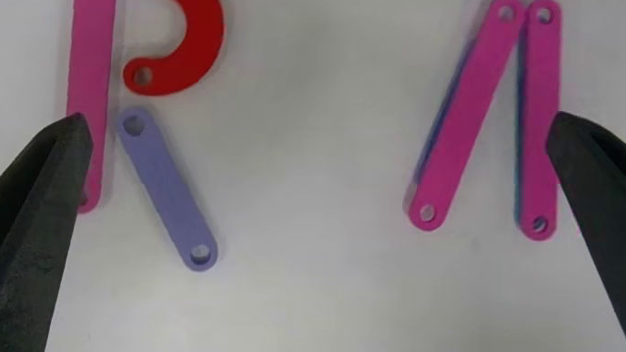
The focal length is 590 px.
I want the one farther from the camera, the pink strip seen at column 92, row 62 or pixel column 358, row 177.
Pixel column 358, row 177 is deeper.
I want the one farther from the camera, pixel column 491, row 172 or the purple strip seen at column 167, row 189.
Pixel column 491, row 172 is deeper.
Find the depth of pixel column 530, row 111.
About 32.0 cm from the camera.
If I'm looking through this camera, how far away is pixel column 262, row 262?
About 30.2 cm.
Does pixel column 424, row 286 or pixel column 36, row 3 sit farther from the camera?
Pixel column 424, row 286 lies farther out.
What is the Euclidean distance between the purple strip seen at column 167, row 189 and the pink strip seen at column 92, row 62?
Around 7.0 cm, point to point.
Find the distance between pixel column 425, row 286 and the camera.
Depth: 32.4 cm.
